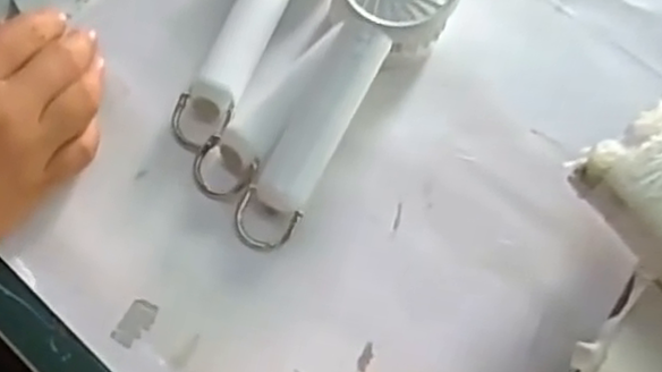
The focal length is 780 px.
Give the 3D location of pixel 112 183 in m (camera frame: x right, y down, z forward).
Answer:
(-0.107, -0.002, 0.371)

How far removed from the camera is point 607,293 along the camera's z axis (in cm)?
37.6

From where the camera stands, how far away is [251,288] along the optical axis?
358 millimetres

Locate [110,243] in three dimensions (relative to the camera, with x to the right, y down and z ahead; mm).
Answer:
(-105, 27, 358)

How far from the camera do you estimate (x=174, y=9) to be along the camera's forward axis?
427 mm

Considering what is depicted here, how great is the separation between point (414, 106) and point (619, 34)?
0.119m

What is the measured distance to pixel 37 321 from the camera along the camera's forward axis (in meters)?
0.332

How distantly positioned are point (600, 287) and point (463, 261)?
0.192ft

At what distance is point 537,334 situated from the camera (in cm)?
36.9

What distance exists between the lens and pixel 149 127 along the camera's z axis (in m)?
0.388

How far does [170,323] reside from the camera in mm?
343

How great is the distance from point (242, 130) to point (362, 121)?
66 millimetres

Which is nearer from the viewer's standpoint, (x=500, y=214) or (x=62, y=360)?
(x=62, y=360)

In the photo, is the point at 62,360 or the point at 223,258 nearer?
the point at 62,360

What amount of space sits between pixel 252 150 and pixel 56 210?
0.325ft

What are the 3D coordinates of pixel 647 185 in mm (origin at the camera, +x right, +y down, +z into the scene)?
(123, 1, 350)

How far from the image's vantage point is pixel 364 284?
14.42 inches

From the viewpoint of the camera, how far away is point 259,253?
367mm

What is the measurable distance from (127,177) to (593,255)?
21.8 cm

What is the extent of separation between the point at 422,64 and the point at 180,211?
149mm

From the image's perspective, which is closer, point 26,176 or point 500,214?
point 26,176
